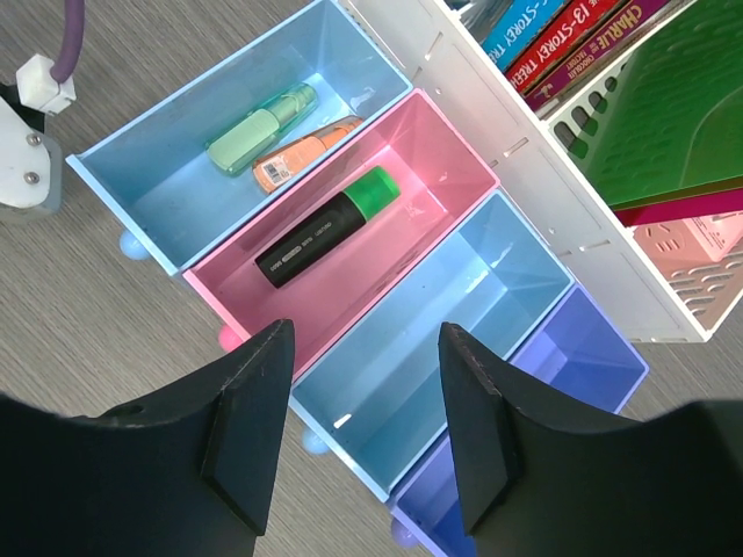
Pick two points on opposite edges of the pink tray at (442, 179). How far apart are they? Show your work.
True span ≈ 17.8 cm
Opposite edges: (221, 340), (467, 144)
Apparent span = √((467 - 221)² + (340 - 144)²) = 315 px
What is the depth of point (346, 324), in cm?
23.3
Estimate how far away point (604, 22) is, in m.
0.24
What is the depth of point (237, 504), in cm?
8.8
